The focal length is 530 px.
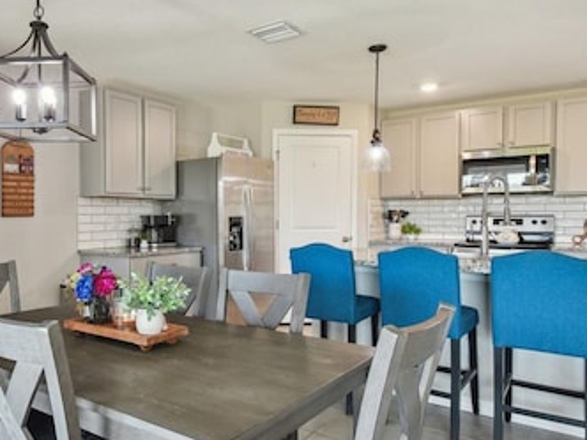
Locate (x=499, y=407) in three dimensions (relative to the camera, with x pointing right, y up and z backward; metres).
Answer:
(0.97, -0.92, -2.86)

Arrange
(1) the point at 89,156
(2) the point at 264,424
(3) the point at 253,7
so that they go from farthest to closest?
1. (1) the point at 89,156
2. (3) the point at 253,7
3. (2) the point at 264,424

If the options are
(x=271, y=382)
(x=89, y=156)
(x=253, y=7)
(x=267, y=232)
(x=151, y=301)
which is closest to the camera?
(x=271, y=382)

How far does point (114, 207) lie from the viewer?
4624mm

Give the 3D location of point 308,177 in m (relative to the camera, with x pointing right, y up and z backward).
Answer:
(0.12, 0.44, -5.58)

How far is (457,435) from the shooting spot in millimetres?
2995

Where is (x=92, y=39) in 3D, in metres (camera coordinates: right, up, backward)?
(-1.35, 1.22, -3.34)

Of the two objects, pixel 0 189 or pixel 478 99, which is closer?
pixel 0 189

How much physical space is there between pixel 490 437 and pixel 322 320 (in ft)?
3.42

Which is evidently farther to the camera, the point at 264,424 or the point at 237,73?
the point at 237,73

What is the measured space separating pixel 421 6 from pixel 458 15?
1.00 ft

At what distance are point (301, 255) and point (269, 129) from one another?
7.92 feet

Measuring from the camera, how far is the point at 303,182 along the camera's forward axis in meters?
5.57

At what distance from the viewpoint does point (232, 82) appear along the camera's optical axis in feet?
15.4

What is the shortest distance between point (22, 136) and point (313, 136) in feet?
12.8

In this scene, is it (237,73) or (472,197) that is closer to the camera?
(237,73)

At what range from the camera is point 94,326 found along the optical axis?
1.90 metres

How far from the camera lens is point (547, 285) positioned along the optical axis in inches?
109

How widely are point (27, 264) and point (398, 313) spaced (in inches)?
104

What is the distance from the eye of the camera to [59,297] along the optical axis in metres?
4.00

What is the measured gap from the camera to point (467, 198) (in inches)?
237

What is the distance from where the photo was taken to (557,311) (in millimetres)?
2750

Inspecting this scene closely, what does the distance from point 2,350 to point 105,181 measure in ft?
10.6
